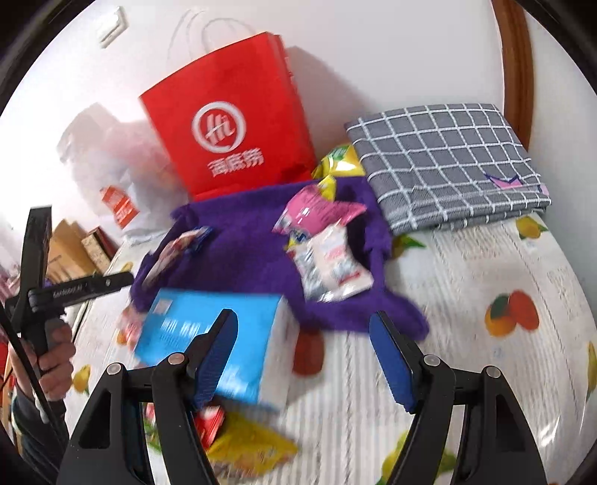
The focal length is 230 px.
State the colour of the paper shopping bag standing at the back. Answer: The paper shopping bag is red.
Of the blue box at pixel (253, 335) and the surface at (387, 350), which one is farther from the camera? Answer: The blue box at pixel (253, 335).
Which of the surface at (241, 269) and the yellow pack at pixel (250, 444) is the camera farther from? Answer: The surface at (241, 269).
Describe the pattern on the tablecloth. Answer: The tablecloth has fruit printed on a pale, striped background.
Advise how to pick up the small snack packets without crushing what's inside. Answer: Grip gently by the sealed edge.
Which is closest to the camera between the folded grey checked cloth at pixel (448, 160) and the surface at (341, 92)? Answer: The folded grey checked cloth at pixel (448, 160).
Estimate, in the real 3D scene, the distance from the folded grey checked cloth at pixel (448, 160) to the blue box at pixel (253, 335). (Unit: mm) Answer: Approx. 350 mm.
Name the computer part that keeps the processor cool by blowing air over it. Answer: The cooling fan
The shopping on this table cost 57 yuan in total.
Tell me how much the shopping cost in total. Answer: 57 yuan
